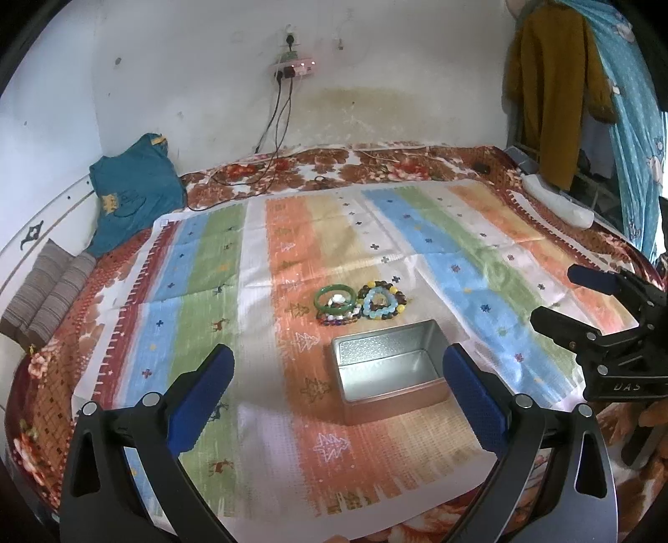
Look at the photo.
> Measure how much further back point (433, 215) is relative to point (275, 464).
0.472 metres.
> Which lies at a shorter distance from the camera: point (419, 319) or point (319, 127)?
Point (419, 319).
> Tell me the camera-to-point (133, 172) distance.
0.742 metres.
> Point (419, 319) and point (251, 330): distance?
0.274 metres.
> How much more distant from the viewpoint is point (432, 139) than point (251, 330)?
0.689 metres.
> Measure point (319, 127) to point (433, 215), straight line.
0.648 metres.
